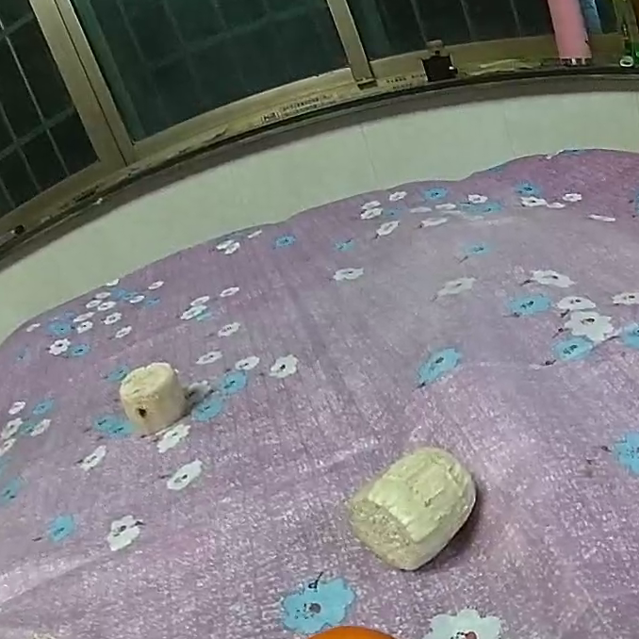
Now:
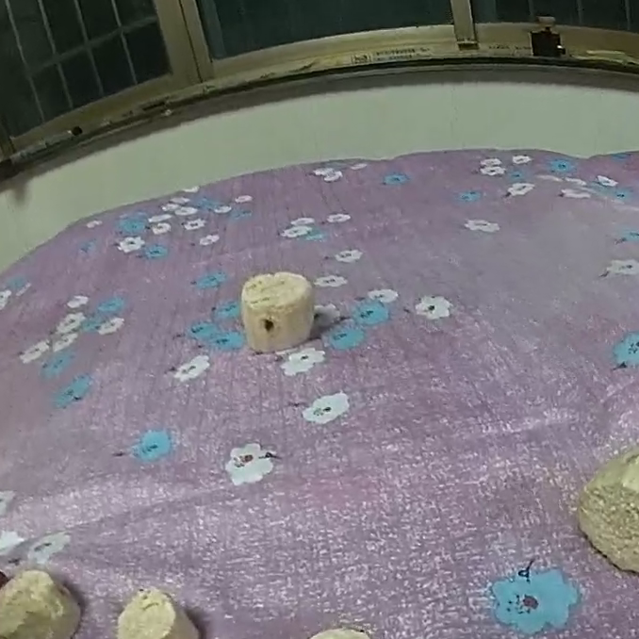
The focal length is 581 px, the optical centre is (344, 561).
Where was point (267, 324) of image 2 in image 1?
[141, 412]
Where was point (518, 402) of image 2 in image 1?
[333, 439]
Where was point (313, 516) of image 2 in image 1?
[161, 566]
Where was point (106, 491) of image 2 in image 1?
[25, 570]
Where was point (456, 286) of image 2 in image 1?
[308, 341]
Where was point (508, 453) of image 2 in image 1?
[311, 487]
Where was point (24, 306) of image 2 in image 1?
out of view
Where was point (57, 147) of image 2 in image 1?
[3, 248]
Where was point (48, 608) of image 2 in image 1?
out of view
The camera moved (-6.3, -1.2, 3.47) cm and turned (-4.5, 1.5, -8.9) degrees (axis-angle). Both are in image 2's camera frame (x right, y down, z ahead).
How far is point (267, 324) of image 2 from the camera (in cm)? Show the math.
Match in image 1: (141, 412)
Lens distortion: too large to triangulate
Depth ≈ 23.3 cm
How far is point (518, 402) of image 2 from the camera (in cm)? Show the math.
Match in image 1: (333, 439)
Lens distortion: too large to triangulate
Depth ≈ 19.4 cm
